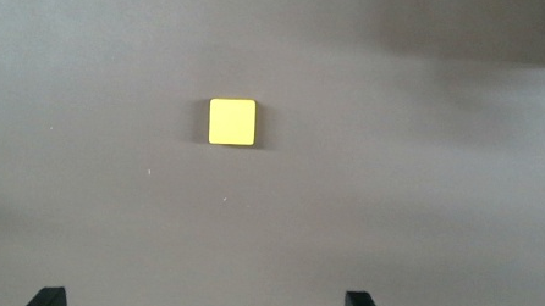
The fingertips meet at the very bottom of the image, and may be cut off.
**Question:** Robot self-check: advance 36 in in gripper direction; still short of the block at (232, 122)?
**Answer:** Nope

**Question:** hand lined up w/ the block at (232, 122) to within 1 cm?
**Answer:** Nope

